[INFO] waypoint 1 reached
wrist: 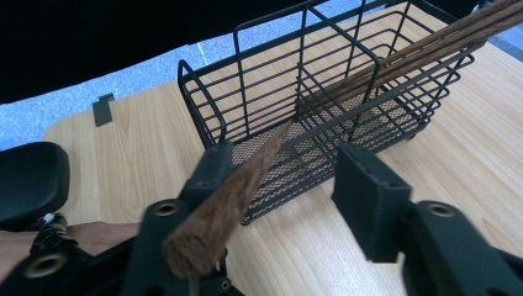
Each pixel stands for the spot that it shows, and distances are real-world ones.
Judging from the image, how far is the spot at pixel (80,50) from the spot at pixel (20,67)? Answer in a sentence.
Between the spot at pixel (80,50) and the spot at pixel (20,67), the distance is 20.7cm.
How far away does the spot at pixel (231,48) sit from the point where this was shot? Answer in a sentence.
From the lens, the spot at pixel (231,48) is about 143.5cm away.
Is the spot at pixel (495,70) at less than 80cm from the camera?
Yes
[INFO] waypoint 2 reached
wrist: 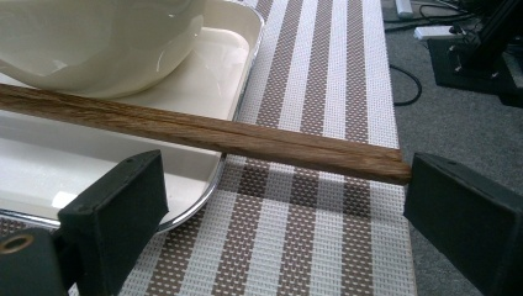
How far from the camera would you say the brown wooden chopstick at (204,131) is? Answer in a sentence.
The brown wooden chopstick at (204,131) is at a depth of 9.6cm.
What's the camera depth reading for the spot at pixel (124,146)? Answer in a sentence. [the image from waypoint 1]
The image puts the spot at pixel (124,146) at a depth of 31.8cm.
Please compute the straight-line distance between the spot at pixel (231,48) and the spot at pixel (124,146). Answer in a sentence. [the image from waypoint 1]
In the real scene, the spot at pixel (231,48) and the spot at pixel (124,146) are separated by 123.6cm, point to point.
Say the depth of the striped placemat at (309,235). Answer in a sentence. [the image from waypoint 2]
Looking through the camera, the striped placemat at (309,235) is about 10.5cm away.
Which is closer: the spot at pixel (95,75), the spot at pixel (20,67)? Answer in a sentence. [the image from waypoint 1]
When the spot at pixel (95,75) and the spot at pixel (20,67) are compared by distance to the camera, the closer is the spot at pixel (20,67).
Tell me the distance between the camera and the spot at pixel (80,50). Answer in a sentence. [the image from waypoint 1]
The z-distance from the camera to the spot at pixel (80,50) is 100.7cm.
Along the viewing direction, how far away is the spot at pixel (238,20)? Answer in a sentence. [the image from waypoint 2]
The spot at pixel (238,20) lies at roughly 16.8cm from the camera.
